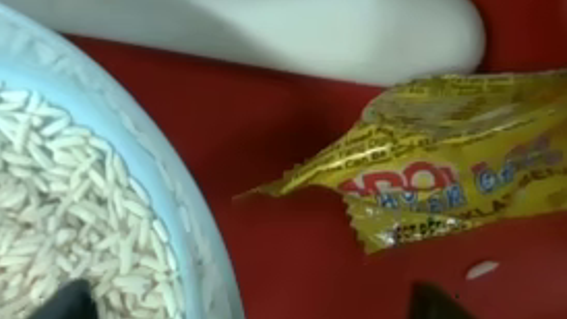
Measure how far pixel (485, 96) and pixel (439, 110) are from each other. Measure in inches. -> It comes to 0.3 inches.
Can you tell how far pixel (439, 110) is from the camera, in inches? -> Estimated at 4.2 inches.
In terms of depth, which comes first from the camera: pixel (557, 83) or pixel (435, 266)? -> Pixel (557, 83) is nearer.
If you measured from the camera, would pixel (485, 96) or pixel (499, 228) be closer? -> The nearer one is pixel (485, 96).
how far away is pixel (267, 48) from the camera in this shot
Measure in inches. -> Around 5.3 inches.
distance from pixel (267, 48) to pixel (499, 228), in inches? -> Roughly 2.5 inches.
